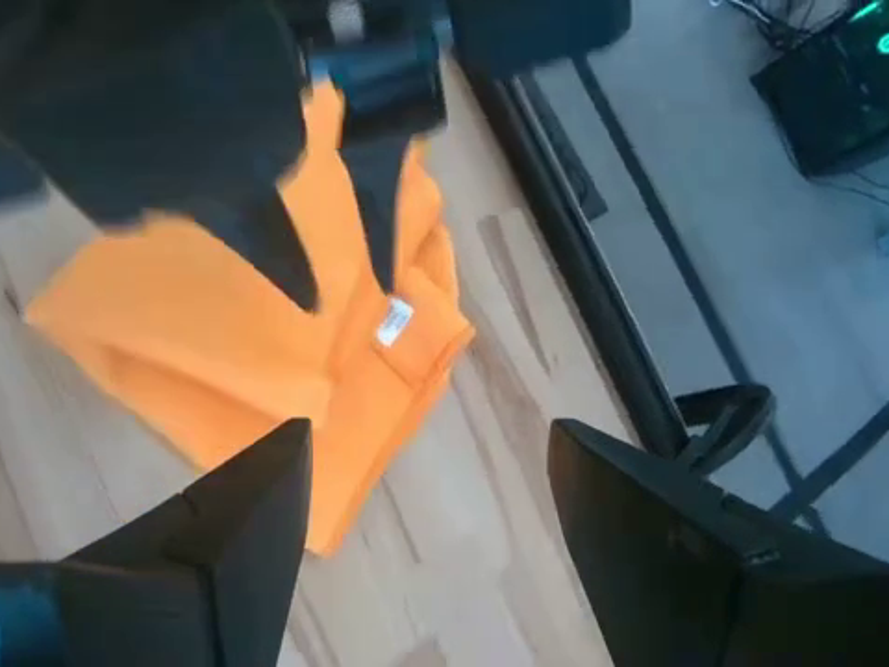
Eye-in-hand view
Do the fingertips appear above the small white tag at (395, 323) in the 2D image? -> No
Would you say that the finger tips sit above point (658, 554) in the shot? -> Yes
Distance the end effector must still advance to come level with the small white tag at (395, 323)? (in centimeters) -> 18.9 centimeters
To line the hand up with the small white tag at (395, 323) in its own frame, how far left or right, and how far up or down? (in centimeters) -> 0.2 centimeters left / 4.5 centimeters down
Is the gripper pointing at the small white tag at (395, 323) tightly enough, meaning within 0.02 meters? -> No
